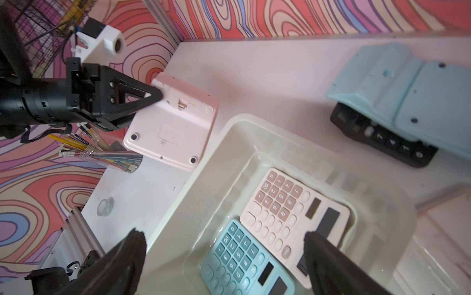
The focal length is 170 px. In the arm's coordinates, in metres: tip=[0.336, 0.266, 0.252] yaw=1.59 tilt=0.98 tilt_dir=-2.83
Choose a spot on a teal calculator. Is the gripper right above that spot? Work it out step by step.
Teal calculator: at (237, 255)
Spot straight below the gripper: (279, 237)
Gap right in the picture: about -0.075 m
Gap up in the picture: about -0.027 m
Picture right, in the arm's axes = (cos(yaw), sin(yaw)) = (cos(1.59), sin(1.59)) = (-0.019, 1.000)
Picture up, in the arm's axes = (-sin(yaw), cos(yaw)) = (-1.000, -0.019)
Move = gap right * picture right + gap up * picture up = -0.075 * (-0.019, 1.000) + (-0.027) * (-1.000, -0.019) = (0.028, -0.074) m
Target = tip + move = (0.336, 0.266) + (0.028, -0.074) = (0.364, 0.192) m
Length of the move = sqrt(0.028^2 + (-0.074)^2) = 0.079 m
Lined up (within 0.02 m)? 0.079 >= 0.02, so no
